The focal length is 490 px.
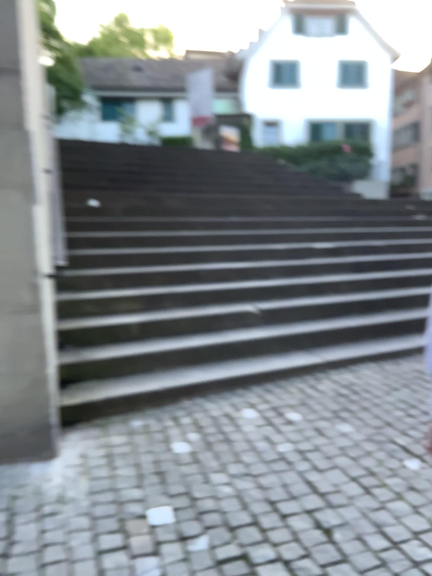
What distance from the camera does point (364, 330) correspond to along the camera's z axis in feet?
14.4

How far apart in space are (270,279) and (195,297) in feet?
3.16

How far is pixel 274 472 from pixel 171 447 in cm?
57

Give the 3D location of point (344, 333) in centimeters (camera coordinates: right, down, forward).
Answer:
(114, 45, 429)

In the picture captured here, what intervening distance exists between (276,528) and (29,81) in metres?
2.29

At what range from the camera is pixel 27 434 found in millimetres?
2463

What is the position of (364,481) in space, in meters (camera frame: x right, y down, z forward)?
(0.70, 0.94, 2.29)

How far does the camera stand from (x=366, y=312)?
4.67m

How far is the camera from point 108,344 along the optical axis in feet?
11.5

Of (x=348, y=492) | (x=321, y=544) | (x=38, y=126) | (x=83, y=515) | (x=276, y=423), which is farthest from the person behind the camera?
(x=276, y=423)

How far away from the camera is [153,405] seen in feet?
10.2

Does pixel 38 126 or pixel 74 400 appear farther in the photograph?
pixel 74 400

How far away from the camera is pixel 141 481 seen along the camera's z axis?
7.51ft

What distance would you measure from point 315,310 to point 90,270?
2.08m

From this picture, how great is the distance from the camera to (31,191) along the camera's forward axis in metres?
2.35

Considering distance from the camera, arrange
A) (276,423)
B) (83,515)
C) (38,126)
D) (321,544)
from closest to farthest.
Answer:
(321,544) < (83,515) < (38,126) < (276,423)

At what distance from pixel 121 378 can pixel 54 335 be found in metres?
0.83

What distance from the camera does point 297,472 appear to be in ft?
7.77

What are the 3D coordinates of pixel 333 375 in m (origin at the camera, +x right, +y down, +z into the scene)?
(0.88, 0.70, 3.65)

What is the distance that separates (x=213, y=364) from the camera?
353 centimetres

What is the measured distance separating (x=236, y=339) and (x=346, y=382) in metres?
0.91

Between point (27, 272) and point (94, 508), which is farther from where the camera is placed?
point (27, 272)
